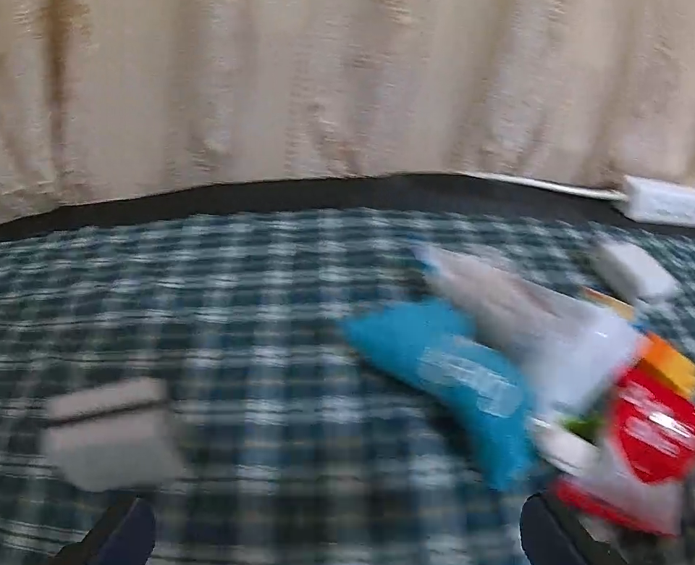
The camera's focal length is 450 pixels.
**Question:** Determine whether the surface at column 672, row 247 is positioned at a distance of less than 0.18 m from the camera.
**Answer:** No.

**Question:** The surface at column 422, row 200 or the surface at column 515, row 519: which one is nearer the camera?
**Answer:** The surface at column 515, row 519.

**Question:** What depth does the camera see the surface at column 37, row 122 at?
**Answer:** Approximately 0.345 m.

**Question:** Distance of the surface at column 221, row 55 relative to the surface at column 515, row 519?
**Answer:** Approximately 0.400 m.

**Question:** What is the Euclidean distance between the surface at column 37, row 122 and the surface at column 672, row 247?
**Answer:** Approximately 0.670 m.

**Question:** What's the distance from my viewpoint to the surface at column 654, row 360?
**Answer:** Approximately 0.207 m.

